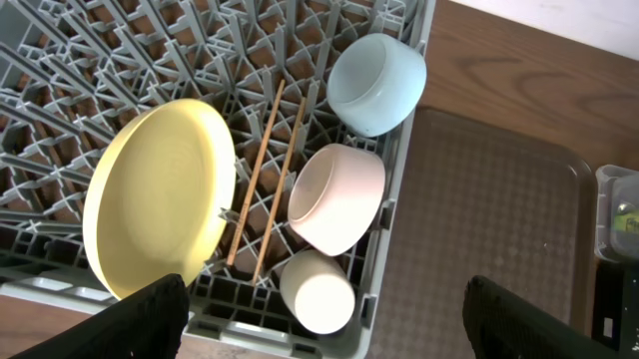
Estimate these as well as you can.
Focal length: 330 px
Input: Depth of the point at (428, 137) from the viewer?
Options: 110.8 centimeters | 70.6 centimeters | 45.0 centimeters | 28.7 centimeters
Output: 45.0 centimeters
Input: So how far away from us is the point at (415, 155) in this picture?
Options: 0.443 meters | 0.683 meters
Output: 0.443 meters
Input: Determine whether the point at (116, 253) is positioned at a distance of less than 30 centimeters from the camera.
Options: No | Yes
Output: Yes
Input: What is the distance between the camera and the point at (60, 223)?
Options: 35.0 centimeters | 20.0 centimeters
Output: 35.0 centimeters
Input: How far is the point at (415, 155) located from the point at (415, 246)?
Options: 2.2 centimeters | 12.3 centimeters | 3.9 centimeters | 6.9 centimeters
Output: 12.3 centimeters
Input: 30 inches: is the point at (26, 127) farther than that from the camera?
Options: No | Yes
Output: No
